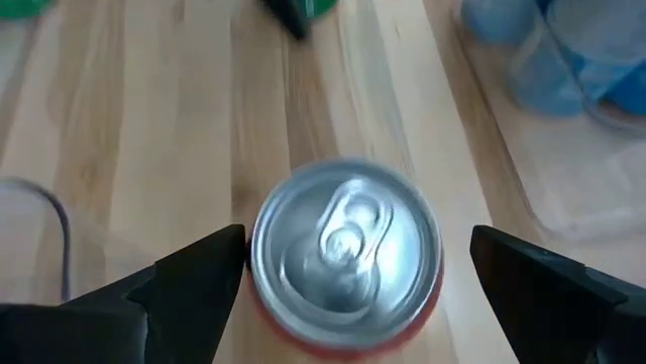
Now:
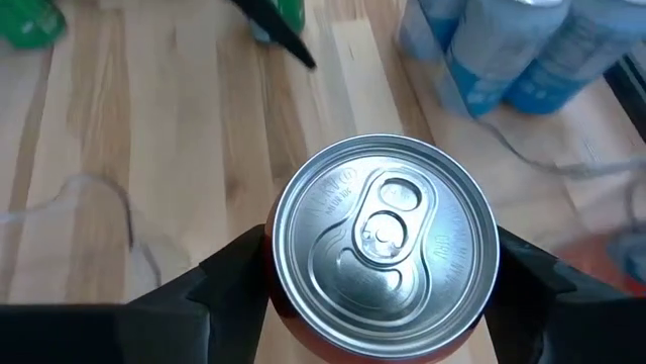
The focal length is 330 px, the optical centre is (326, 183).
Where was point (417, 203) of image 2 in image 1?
moved
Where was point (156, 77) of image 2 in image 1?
[157, 55]
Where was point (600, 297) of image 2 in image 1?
on the gripper
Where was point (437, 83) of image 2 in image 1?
[513, 72]
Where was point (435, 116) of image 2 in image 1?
[507, 116]
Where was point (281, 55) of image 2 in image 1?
[309, 35]
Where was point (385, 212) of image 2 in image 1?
moved
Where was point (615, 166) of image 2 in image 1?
out of view
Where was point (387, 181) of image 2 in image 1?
moved
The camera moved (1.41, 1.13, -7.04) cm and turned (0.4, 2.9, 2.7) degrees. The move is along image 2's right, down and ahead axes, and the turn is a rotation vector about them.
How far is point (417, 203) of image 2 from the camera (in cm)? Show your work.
In image 1: it moved, so can't triangulate
Depth ≈ 8.5 cm
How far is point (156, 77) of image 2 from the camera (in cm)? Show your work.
In image 1: (157, 55)
Lens distortion: small
Corrected for the turn = (157, 55) rotated by (-0.4, -2.9, -2.7) degrees = (130, 63)
Parallax in x = 130 - 156 = -26 px
Pixels from centre = 130 - 326 = -196 px
Depth = (focal length × move right - pixels from centre × move ahead) / parallax = (330 × 1.41 - (-196) × (-7.04)) / (-26) = (465.3 - 1379.84) / (-26) = -914.54 / (-26) = 35.2 cm
